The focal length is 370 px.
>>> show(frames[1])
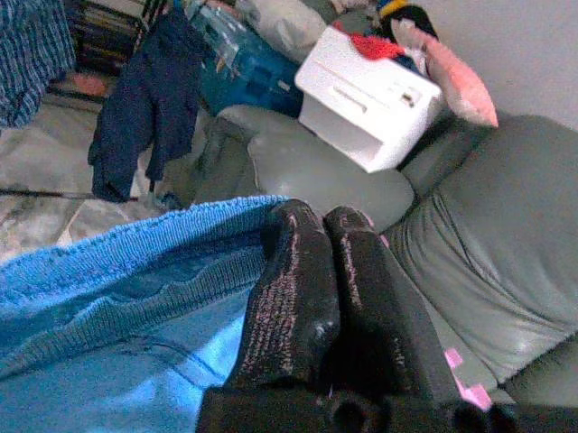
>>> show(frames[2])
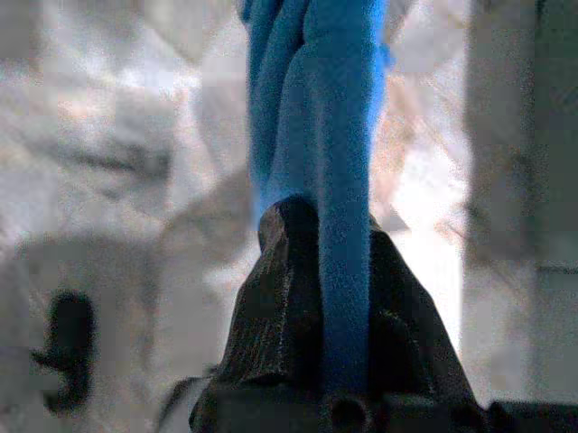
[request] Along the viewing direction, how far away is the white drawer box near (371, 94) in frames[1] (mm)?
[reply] Measured from the camera, the white drawer box near (371, 94) in frames[1] is 975 millimetres away.
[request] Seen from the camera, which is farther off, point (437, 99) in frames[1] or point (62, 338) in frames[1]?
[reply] Between point (437, 99) in frames[1] and point (62, 338) in frames[1], the object deeper in the scene is point (437, 99) in frames[1].
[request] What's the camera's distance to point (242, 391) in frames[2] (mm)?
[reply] Along the camera's viewing axis, point (242, 391) in frames[2] is 58 millimetres out.
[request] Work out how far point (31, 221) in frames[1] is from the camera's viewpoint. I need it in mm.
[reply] From the lens, point (31, 221) in frames[1] is about 1064 millimetres away.
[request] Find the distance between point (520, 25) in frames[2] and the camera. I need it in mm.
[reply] In camera coordinates, point (520, 25) in frames[2] has a depth of 841 millimetres.
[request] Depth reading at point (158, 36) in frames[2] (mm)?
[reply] The z-distance from the camera to point (158, 36) in frames[2] is 696 millimetres.
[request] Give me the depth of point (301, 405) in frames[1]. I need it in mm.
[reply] Measured from the camera, point (301, 405) in frames[1] is 55 millimetres away.
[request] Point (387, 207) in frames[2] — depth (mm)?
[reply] The depth of point (387, 207) in frames[2] is 733 millimetres.
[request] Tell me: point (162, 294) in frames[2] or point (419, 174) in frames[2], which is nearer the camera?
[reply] The nearer to the camera, of point (162, 294) in frames[2] and point (419, 174) in frames[2], is point (162, 294) in frames[2].
